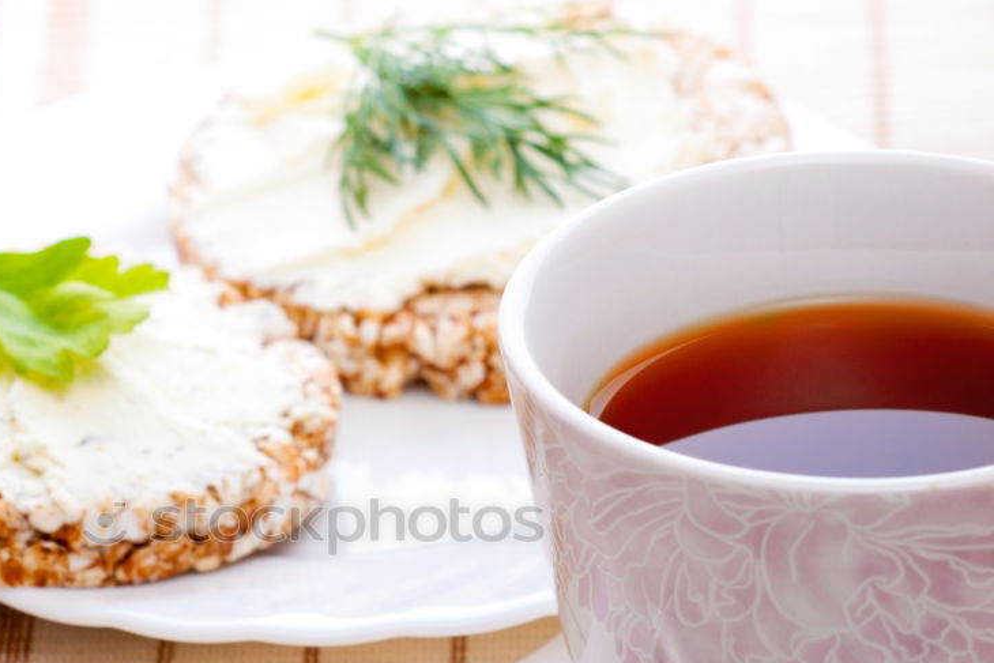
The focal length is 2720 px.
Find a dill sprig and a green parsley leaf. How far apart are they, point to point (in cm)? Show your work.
Dill sprig: pixel (462, 112), depth ≈ 45.5 cm
Green parsley leaf: pixel (0, 315), depth ≈ 40.6 cm
Difference across the image ≈ 8.1 cm
Depth difference = 45.5 − 40.6 = 4.9 cm
Distance = √(difference across the image² + depth difference²) = √(8.1² + 4.9²) = 9.5 cm
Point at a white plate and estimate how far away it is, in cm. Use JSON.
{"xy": [373, 437], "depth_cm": 42.6}
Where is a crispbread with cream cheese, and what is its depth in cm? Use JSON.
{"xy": [21, 447], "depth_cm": 39.8}
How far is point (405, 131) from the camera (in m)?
0.45
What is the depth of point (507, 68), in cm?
45.9
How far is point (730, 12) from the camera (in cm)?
53.1
